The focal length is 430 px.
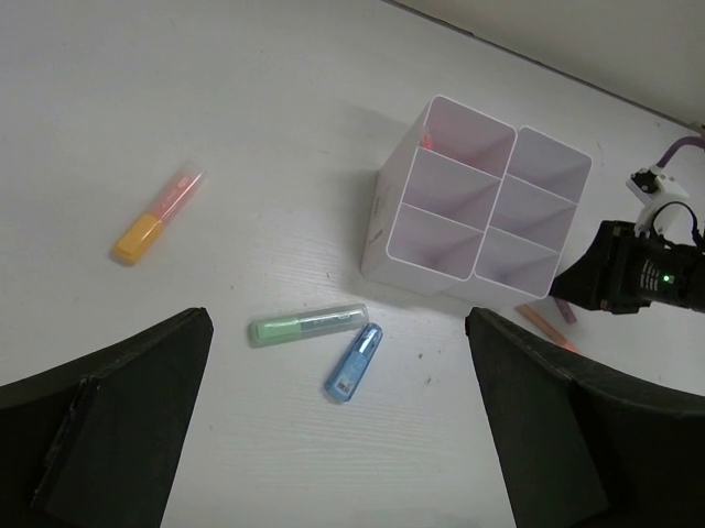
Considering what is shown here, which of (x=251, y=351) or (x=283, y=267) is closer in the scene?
(x=251, y=351)

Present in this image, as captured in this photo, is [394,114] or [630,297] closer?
[630,297]

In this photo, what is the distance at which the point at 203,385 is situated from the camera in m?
0.38

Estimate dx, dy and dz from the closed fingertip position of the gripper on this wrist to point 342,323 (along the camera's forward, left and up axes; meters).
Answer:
(0.282, 0.008, -0.038)

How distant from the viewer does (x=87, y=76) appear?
0.42 m

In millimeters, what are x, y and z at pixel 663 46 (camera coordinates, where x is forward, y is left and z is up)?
(651, -470, 341)

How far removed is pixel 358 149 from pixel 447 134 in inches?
4.63

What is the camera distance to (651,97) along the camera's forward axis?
745 mm

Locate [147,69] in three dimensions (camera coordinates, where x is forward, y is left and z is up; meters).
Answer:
(0.447, 0.219, 0.210)

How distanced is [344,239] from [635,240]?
30.1 centimetres

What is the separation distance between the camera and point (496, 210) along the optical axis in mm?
484

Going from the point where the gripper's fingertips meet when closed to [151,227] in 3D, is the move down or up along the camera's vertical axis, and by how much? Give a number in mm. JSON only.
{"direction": "up", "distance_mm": 55}

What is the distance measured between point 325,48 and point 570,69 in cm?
43.3

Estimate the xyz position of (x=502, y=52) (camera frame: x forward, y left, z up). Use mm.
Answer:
(656, -226, 335)

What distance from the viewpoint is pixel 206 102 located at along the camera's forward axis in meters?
0.46

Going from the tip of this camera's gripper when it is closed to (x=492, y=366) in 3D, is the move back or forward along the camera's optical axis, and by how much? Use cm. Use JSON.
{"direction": "back", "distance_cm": 2.4}

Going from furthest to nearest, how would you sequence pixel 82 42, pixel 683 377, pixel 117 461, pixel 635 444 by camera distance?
pixel 683 377, pixel 82 42, pixel 117 461, pixel 635 444

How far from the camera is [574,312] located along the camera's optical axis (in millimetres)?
552

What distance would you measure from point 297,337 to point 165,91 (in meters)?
0.29

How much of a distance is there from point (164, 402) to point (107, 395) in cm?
2.7

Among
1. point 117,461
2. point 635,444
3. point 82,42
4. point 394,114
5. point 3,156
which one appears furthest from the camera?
point 394,114

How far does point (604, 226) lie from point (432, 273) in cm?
20.3

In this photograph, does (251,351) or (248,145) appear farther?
(248,145)

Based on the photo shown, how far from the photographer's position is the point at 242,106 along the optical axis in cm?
47.4

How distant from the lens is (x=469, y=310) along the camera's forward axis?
49.9cm

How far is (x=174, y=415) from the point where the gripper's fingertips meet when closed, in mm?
59

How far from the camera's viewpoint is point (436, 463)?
0.43m
